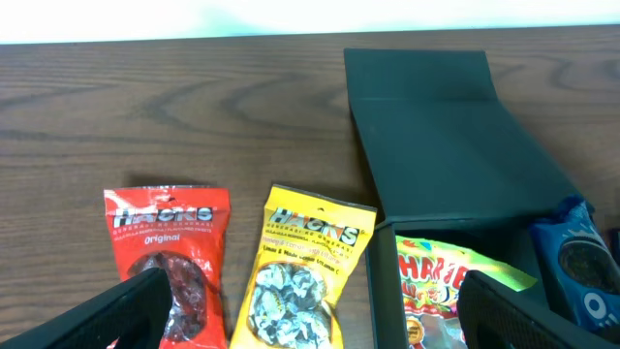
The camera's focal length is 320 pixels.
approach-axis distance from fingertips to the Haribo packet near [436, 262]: 16.4 cm
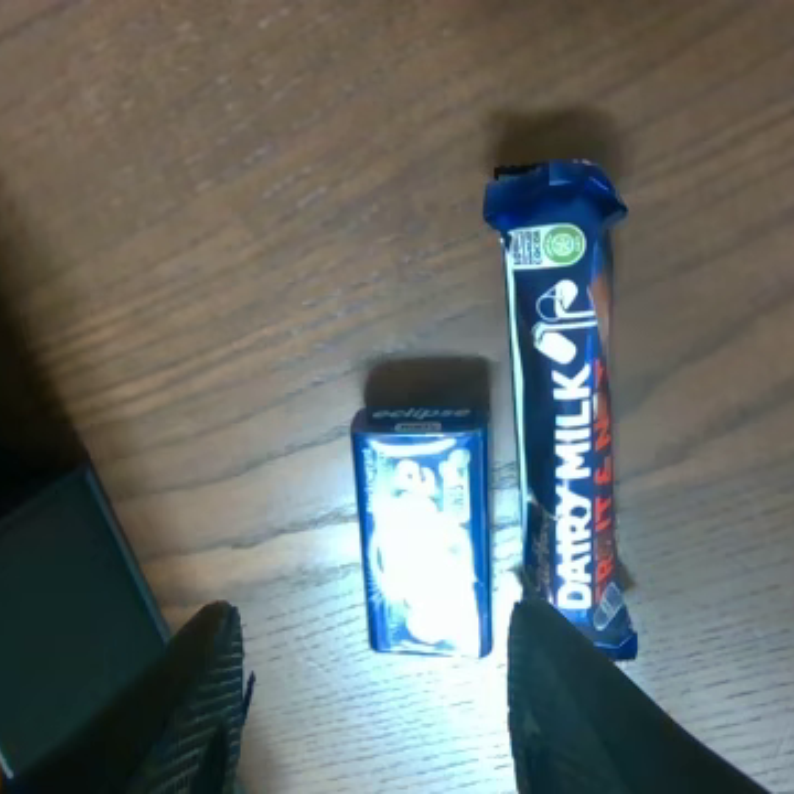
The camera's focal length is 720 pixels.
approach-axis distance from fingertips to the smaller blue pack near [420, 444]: 10.5 cm
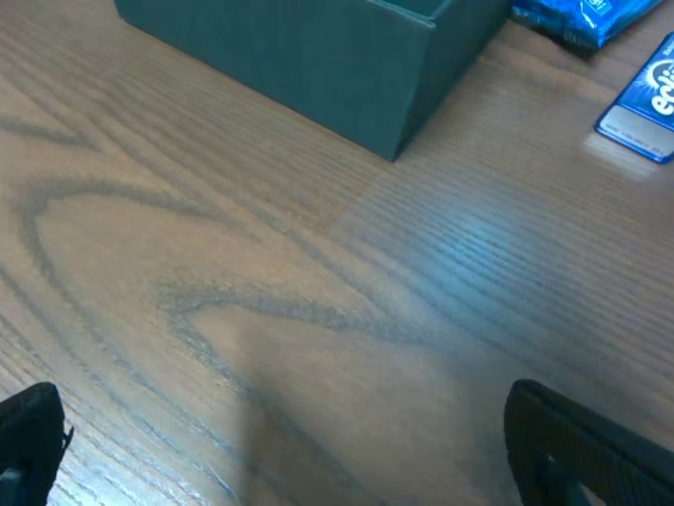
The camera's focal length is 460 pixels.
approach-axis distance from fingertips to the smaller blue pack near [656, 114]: 16.0 cm
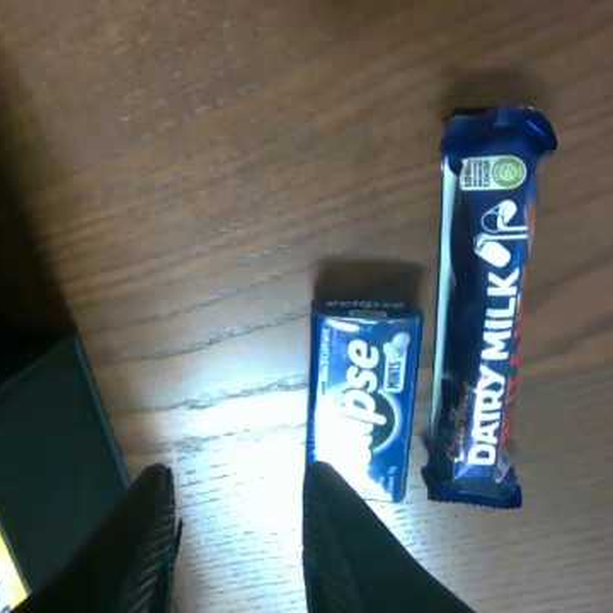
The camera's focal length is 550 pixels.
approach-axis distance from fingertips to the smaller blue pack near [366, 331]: 10.0 cm
